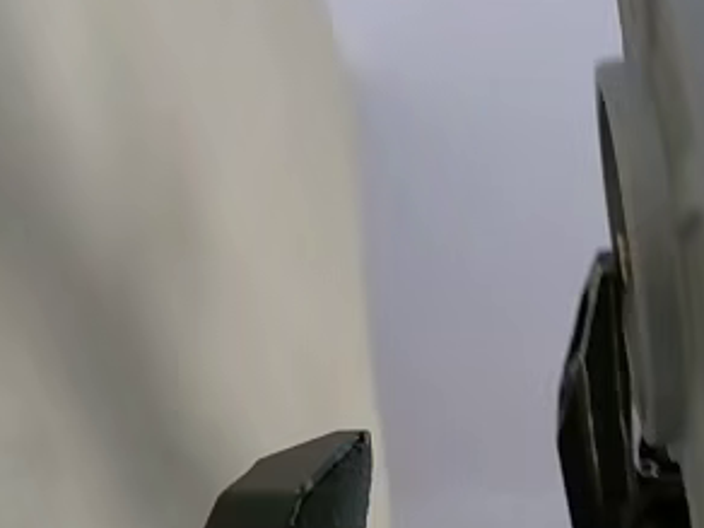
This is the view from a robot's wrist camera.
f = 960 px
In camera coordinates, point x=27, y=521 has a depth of 9.0 in.
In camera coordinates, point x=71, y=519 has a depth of 9.8 in.
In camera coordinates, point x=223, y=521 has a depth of 3.0 in.
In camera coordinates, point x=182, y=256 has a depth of 14.6 in.
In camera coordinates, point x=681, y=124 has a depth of 4.2 in.
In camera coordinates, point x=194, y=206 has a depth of 15.7 in.
